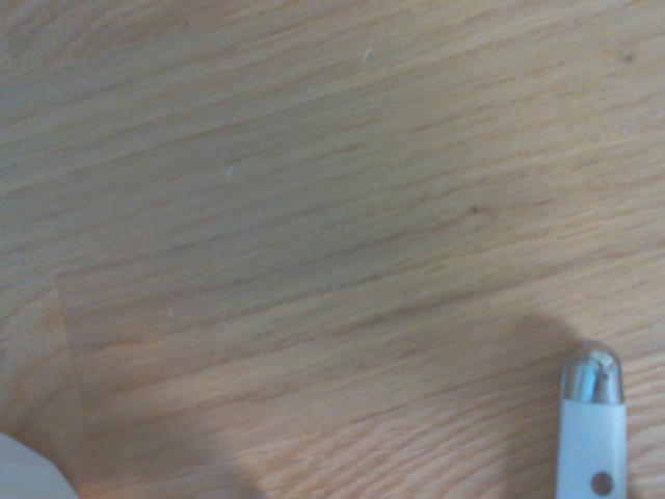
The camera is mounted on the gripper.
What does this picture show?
It shows a slightly blurry view of a light wood-grain surface, with a pale object with a clear rounded tip at the lower right and part of something whitish in the lower left corner.
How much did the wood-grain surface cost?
The photo can't show what it cost, so I can't tell.
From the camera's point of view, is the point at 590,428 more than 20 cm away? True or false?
false
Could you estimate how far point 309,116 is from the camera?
15.2 cm
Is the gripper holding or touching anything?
It doesn't appear to be holding anything that can be seen in the photo.
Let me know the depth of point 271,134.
15.2 cm
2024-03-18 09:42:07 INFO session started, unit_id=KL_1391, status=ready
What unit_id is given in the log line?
KL_1391
